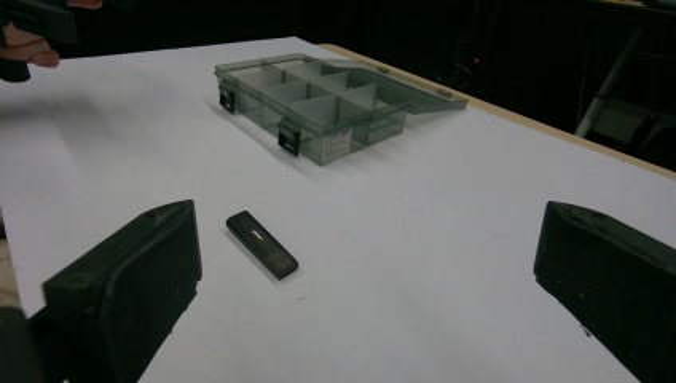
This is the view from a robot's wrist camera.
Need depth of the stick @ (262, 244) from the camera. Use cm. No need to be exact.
23
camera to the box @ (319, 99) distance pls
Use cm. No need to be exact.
34
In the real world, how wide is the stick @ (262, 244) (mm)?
18
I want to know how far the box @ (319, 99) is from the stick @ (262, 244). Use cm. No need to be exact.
17
